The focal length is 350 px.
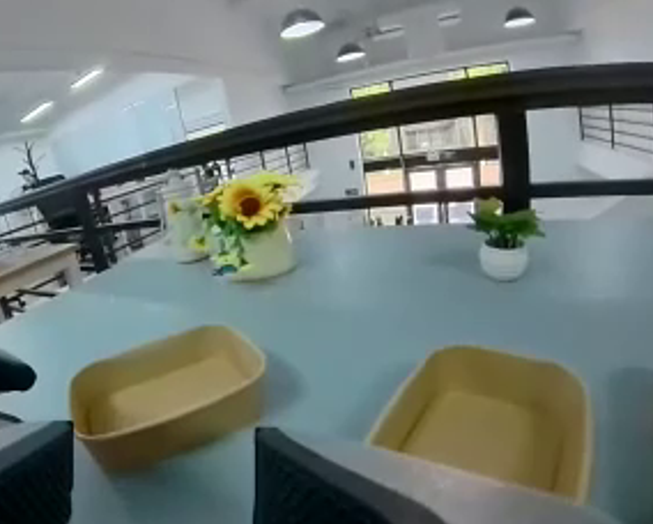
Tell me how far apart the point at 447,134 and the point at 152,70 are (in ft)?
15.369

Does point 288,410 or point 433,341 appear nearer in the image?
point 288,410

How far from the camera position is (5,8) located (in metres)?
1.759

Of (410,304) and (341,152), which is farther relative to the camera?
(341,152)

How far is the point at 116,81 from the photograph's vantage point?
462.6 cm

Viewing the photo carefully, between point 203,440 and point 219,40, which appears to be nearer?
point 203,440

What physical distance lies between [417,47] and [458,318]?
680.8cm

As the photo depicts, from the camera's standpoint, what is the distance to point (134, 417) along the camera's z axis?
0.260m

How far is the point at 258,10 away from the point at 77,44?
10.871 feet

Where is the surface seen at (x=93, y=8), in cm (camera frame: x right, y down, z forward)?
(-219.1, -284.9, 263.3)

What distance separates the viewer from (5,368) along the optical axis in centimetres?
16.2

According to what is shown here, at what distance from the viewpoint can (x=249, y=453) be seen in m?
0.241

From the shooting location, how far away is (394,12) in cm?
549.4

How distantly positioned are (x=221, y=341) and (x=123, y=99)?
20.130 feet

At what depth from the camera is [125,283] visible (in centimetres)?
60.0

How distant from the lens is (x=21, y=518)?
0.149ft

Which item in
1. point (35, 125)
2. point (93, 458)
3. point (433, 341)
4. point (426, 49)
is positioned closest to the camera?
point (93, 458)

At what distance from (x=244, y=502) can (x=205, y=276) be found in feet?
1.457

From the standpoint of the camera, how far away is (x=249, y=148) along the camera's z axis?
87.0cm

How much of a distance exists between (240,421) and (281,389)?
60 millimetres

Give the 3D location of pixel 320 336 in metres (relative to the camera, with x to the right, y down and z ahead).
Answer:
(-0.004, 0.081, 0.393)

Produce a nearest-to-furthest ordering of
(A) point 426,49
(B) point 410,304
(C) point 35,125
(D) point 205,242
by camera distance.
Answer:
(B) point 410,304
(D) point 205,242
(C) point 35,125
(A) point 426,49

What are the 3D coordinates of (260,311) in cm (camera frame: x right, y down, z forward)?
(-8.3, 6.6, 45.8)
